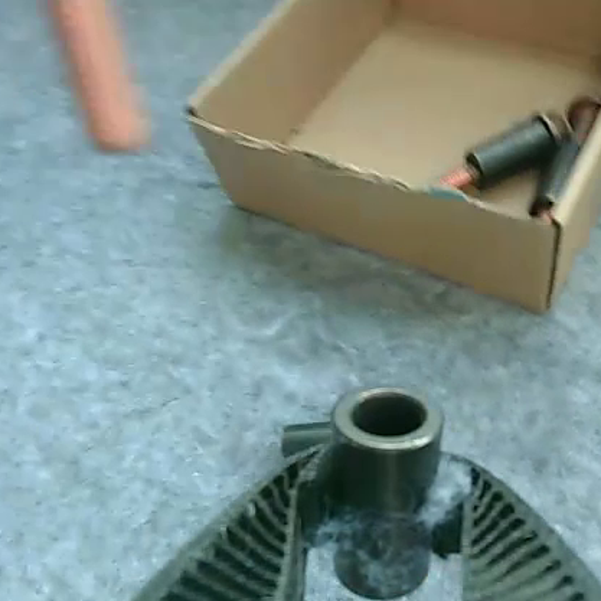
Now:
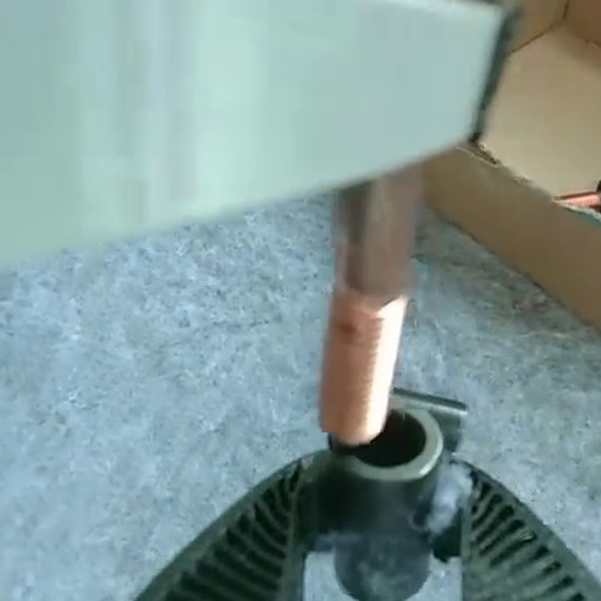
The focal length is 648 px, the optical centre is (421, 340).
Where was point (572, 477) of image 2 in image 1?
[513, 456]
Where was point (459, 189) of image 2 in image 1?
[323, 207]
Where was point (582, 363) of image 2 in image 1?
[497, 339]
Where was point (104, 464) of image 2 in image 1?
[42, 595]
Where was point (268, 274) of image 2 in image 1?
[163, 351]
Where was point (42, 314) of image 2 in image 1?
out of view
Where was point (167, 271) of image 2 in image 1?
[62, 381]
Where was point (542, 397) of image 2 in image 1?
[466, 384]
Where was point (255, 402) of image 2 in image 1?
[178, 484]
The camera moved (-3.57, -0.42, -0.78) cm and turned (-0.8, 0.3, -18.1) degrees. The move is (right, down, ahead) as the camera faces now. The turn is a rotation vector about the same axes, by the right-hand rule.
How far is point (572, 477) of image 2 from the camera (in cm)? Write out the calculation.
Match in image 1: (513, 456)
Lens distortion: small
Without the rotation = (513, 456) rotated by (0.8, -0.3, 18.1) degrees = (470, 469)
Parallax in x = 470 - 572 = -102 px
Pixels from centre = 470 - 421 = 49 px
Depth = (focal length * move right - pixels from centre * move ahead) / parallax = (648 * (-3.57) - 49 * (-0.78)) / (-102) = (-2313.36 - (-38.22)) / (-102) = -2275.14 / (-102) = 22.3 cm
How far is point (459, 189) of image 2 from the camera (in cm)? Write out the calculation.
Match in image 1: (323, 207)
Lens distortion: small
Without the rotation = (323, 207) rotated by (0.8, -0.3, 18.1) degrees = (367, 173)
Parallax in x = 367 - 459 = -92 px
Pixels from centre = 367 - 421 = -54 px
Depth = (focal length * move right - pixels from centre * move ahead) / parallax = (648 * (-3.57) - (-54) * (-0.78)) / (-92) = (-2313.36 - 42.12) / (-92) = -2355.48 / (-92) = 25.6 cm
